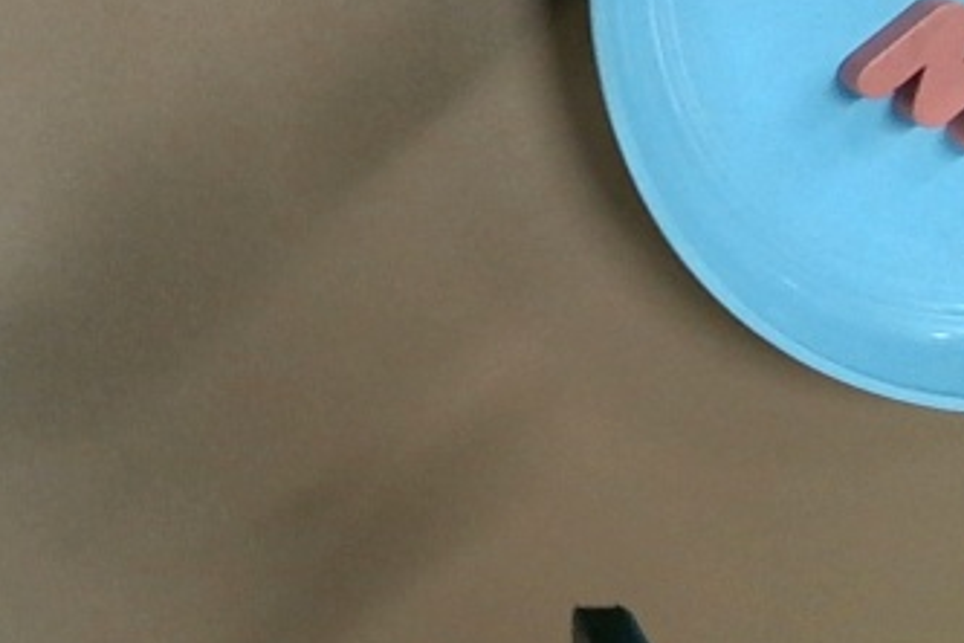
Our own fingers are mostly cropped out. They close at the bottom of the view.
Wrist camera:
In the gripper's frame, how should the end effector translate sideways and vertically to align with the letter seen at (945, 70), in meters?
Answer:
To line the gripper up with the letter seen at (945, 70) in its own frame, it should move 0.135 m to the right and 0.082 m up.
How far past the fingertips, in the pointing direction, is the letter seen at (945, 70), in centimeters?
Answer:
Roughly 6.5 cm ahead of the tips.
